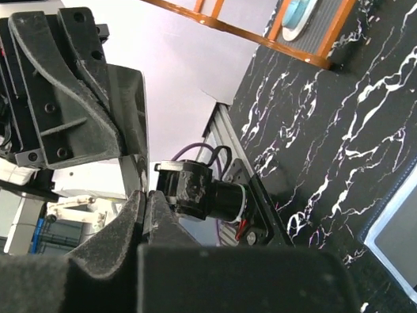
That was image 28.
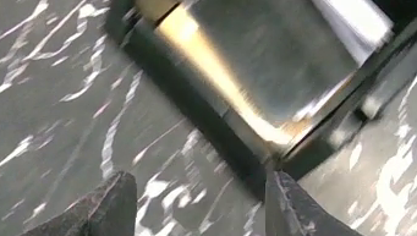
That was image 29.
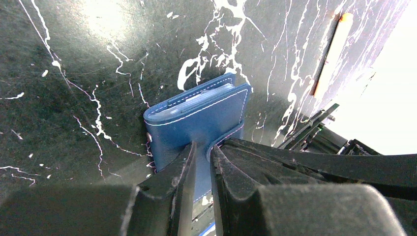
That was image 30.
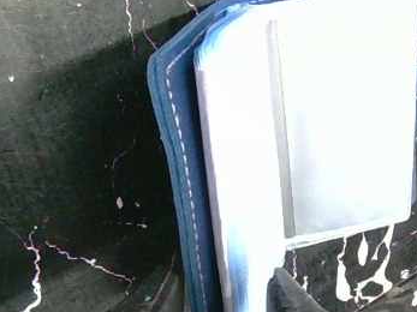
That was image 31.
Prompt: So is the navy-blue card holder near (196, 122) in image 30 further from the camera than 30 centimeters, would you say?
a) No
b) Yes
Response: a

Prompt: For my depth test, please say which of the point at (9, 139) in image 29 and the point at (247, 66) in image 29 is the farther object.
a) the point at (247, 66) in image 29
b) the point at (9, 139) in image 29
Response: b

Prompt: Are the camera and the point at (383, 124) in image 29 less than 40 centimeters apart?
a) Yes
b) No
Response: a

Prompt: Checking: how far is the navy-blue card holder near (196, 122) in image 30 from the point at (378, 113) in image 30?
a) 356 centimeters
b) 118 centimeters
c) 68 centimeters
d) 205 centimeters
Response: c

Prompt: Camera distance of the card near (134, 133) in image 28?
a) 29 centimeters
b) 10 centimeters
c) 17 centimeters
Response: c

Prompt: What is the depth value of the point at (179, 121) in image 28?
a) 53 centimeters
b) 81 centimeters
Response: b

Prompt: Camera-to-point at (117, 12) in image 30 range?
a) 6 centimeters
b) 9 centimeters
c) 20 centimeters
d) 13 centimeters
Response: b

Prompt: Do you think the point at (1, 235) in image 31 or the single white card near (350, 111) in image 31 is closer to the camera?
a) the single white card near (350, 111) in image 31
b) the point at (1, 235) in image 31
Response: b

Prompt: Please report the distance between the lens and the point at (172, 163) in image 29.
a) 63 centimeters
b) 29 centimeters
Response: b

